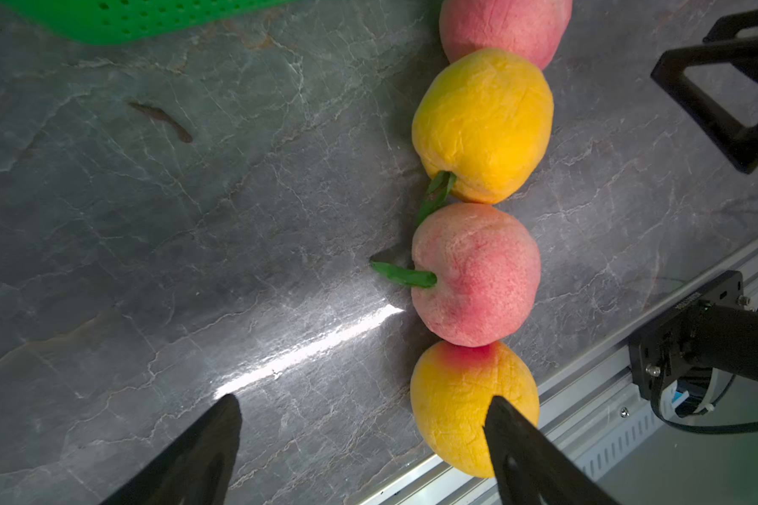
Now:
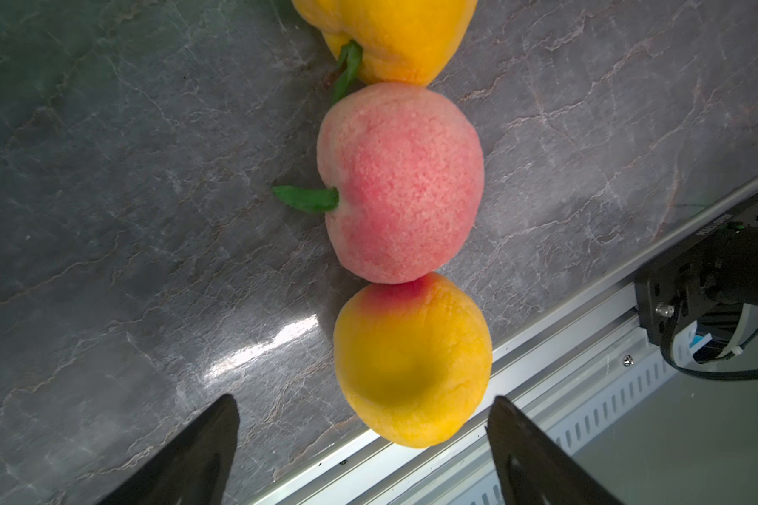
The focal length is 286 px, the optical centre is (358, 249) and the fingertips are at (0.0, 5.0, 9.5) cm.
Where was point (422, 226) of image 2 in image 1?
[508, 313]
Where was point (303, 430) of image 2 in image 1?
[370, 461]
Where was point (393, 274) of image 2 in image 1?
[477, 341]
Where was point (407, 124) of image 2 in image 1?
[503, 246]
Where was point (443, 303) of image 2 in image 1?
[507, 363]
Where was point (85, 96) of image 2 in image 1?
[253, 192]
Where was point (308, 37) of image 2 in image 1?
[405, 154]
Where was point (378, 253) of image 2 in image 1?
[473, 328]
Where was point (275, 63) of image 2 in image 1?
[381, 171]
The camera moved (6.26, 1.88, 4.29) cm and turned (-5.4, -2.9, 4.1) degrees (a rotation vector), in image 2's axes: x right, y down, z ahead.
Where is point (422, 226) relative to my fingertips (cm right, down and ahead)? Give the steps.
Same point in image 1: (508, 313)
Lens distortion: small
Corrected for the turn = (508, 313) rotated by (5.4, 2.9, -4.1) degrees = (528, 275)
Shift in x = 528 − 422 = 106 px
Pixels from centre = 528 − 358 = 170 px
Depth = (focal length × move right − pixels from centre × move ahead) ÷ shift = (286 × 6.26 − 170 × 4.29) ÷ 106 = (1790.36 − 729.3) ÷ 106 = 1061.06 ÷ 106 = 10.0 cm
Right of the camera = (x − centre x) × depth ÷ focal length = (422 − 358) × 10.0 ÷ 286 = 2.2 cm
Down from the camera = (y − centre y) × depth ÷ focal length = (226 − 249) × 10.0 ÷ 286 = -0.8 cm
Offset = (right, down, depth) − fingertips = (2.2, -0.8, 10.0) − (0.0, 5.0, 9.5) = (2.2, -5.8, 0.5) cm
Would the fingertips close on that exact spot? no
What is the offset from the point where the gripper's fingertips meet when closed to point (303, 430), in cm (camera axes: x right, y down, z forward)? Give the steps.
Same point in image 1: (370, 461)
Lens distortion: small
Corrected for the turn = (370, 461) rotated by (5.4, 2.9, -4.1) degrees = (397, 421)
Shift in x = 397 − 303 = 94 px
Pixels from centre = 397 − 358 = 39 px
Depth = (focal length × move right − pixels from centre × move ahead) ÷ shift = (286 × 6.26 − 39 × 4.29) ÷ 94 = (1790.36 − 167.31) ÷ 94 = 1623.05 ÷ 94 = 17.3 cm
Right of the camera ≈ -3.3 cm
Down from the camera ≈ 10.3 cm
Offset = (right, down, depth) − fingertips = (-3.3, 10.3, 17.3) − (0.0, 5.0, 9.5) = (-3.3, 5.3, 7.8) cm
Would the fingertips close on that exact spot? no
